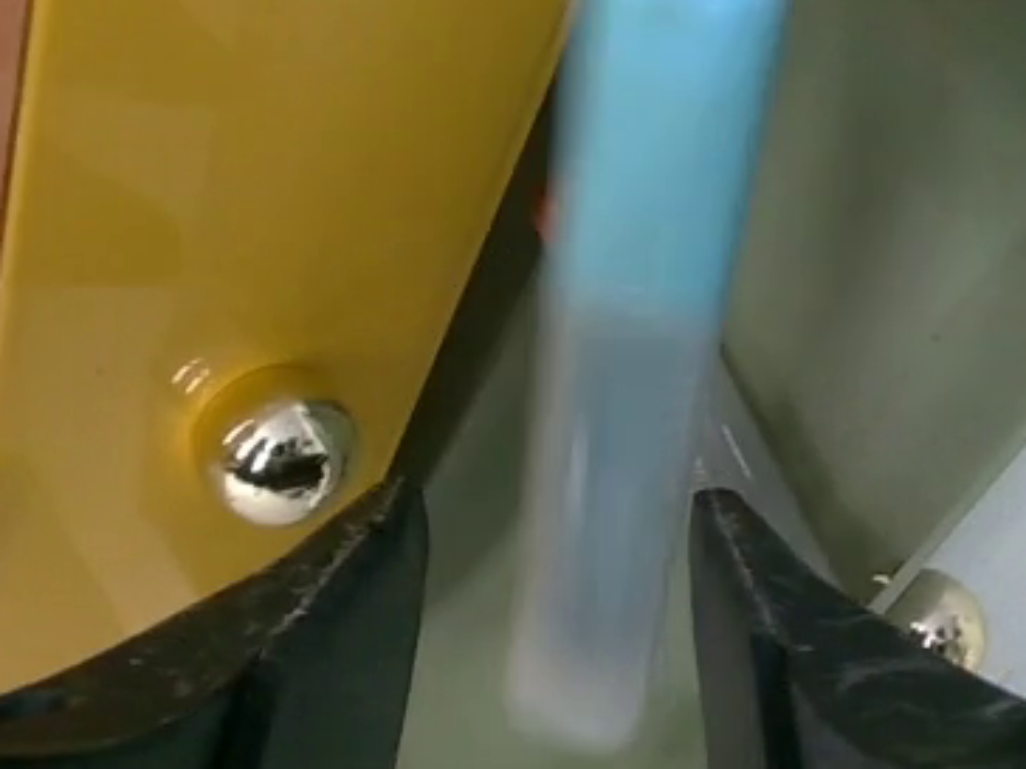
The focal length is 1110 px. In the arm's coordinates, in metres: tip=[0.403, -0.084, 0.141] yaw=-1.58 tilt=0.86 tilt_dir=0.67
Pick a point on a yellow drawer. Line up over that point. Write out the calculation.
Yellow drawer: pixel (277, 69)
Spot straight below the gripper: (863, 370)
Error right in the picture ≈ -0.020 m
Error up in the picture ≈ 0.058 m
Picture right, in the arm's axes = (cos(yaw), sin(yaw)) = (cos(-1.58), sin(-1.58)) = (-0.009, -1.000)
Picture up, in the arm's axes = (-sin(yaw), cos(yaw)) = (1.000, -0.009)
Move = error right · picture right + error up · picture up = -0.020 · (-0.009, -1.000) + 0.058 · (1.000, -0.009) = (0.058, 0.019) m
Goal = tip + move = (0.403, -0.084) + (0.058, 0.019) = (0.461, -0.065) m
Length of the move = √(0.058² + 0.019²) = 0.061 m
Lined up before moving (within 0.02 m)? 0.061 ≥ 0.02, so no
